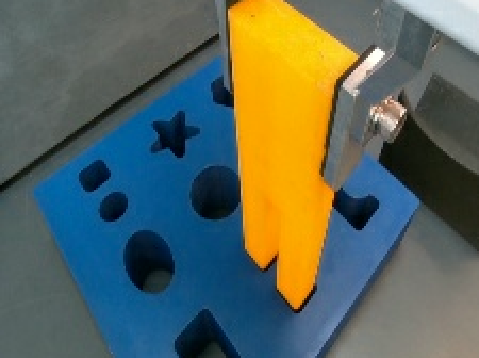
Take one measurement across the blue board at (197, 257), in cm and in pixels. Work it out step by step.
True size: about 23.8 cm
Edge pixels: (63, 168), (329, 345)
Apparent size = sqrt((329 - 63)^2 + (345 - 168)^2) = 320 px
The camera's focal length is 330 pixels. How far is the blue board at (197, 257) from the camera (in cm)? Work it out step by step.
Depth = focal length * true size / apparent size = 330 * 23.8 / 320 = 24.5 cm
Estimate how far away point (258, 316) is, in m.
0.224
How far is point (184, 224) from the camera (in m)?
0.256
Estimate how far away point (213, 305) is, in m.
0.226
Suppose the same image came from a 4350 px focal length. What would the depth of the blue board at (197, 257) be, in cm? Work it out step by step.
Depth = focal length * true size / apparent size = 4350 * 23.8 / 320 = 323.5 cm
